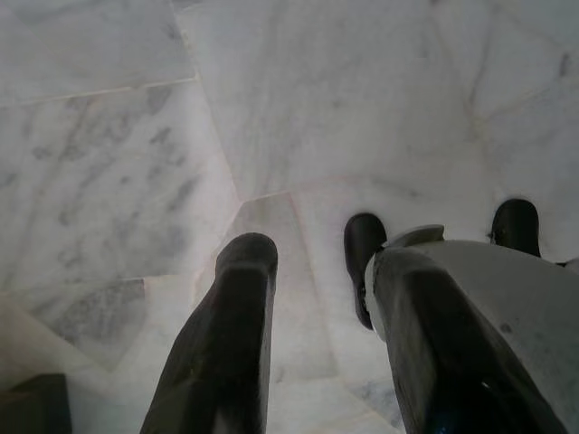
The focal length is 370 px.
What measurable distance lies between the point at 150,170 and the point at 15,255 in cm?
29.3

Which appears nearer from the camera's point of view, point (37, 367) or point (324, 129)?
point (324, 129)

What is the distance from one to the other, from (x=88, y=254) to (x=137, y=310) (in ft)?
0.44

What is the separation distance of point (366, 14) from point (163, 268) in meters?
0.56

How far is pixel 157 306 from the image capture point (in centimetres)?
65.7

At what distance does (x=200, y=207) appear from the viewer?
0.64 metres

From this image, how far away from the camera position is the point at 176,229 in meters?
0.65

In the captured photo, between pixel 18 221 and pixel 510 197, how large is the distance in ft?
2.82

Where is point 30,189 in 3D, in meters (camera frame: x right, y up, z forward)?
(-0.468, 0.052, 0.651)

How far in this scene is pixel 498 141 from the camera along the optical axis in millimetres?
609

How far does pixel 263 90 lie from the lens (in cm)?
62.1

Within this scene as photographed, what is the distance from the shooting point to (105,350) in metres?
0.67

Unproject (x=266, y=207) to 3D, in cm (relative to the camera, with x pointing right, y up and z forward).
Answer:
(-4.5, 1.9, 63.4)

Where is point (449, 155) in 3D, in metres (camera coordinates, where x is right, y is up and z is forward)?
(0.263, 0.107, 0.615)

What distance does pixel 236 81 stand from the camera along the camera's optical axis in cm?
62.2

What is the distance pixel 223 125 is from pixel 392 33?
0.32 m

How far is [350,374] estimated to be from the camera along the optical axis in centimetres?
64.5

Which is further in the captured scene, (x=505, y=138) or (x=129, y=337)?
(x=129, y=337)

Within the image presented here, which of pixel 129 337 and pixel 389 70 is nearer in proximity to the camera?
pixel 389 70

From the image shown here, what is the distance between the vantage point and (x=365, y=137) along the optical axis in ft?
2.03

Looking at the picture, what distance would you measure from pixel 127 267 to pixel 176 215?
0.13 metres
